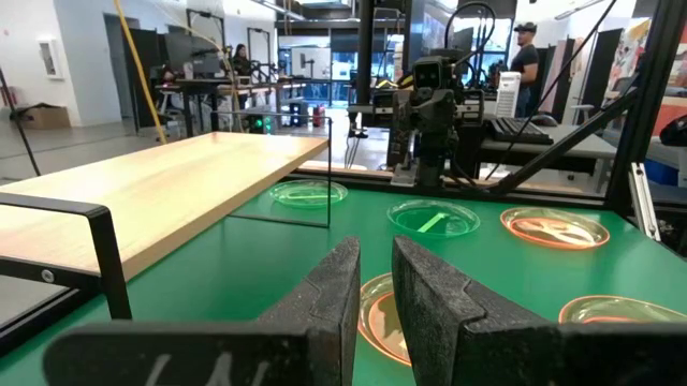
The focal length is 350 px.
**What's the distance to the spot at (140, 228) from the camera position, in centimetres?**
23.0 centimetres

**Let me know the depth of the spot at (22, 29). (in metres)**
4.621 metres

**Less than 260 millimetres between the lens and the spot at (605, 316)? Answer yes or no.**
No

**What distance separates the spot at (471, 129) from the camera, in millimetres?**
1071 millimetres

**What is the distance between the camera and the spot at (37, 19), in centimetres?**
460.8 centimetres

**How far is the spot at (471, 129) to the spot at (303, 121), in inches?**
146.6 inches

